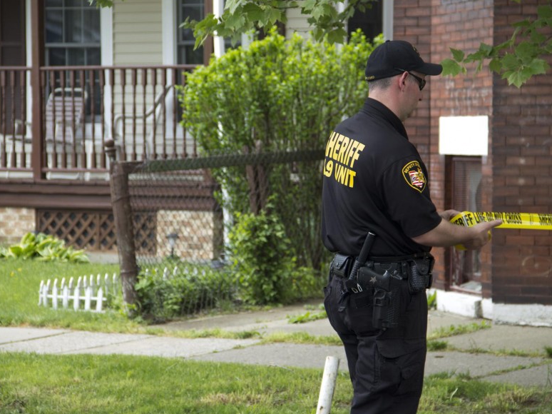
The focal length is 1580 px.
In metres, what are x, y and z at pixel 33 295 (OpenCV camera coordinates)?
(-2.49, 0.91, 16.25)

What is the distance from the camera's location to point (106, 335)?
13300 millimetres

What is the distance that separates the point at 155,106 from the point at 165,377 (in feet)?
34.6

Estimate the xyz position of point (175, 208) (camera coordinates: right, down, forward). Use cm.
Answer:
(-109, 1, 1709)

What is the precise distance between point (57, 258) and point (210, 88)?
485 cm

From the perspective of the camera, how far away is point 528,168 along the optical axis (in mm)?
13360

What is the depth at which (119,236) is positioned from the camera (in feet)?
45.7

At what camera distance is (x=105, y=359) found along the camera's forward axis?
36.7 ft

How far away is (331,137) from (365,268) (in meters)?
0.70

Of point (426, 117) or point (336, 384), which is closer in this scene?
point (336, 384)

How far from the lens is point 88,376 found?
10.4m

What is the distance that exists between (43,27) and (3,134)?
193 cm

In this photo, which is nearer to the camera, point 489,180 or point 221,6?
point 489,180

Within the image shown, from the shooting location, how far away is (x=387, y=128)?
21.8 ft

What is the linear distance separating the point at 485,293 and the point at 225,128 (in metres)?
3.68

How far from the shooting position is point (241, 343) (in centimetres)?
1257

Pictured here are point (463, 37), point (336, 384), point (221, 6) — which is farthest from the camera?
point (221, 6)

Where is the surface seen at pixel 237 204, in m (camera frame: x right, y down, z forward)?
(-0.39, -0.03, 16.04)

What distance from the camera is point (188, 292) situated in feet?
48.2

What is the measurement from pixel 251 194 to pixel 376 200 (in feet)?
29.6

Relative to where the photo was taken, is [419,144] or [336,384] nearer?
[336,384]

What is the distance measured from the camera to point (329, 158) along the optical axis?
7.09m

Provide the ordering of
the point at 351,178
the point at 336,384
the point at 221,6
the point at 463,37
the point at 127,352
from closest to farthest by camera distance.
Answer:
the point at 351,178, the point at 336,384, the point at 127,352, the point at 463,37, the point at 221,6
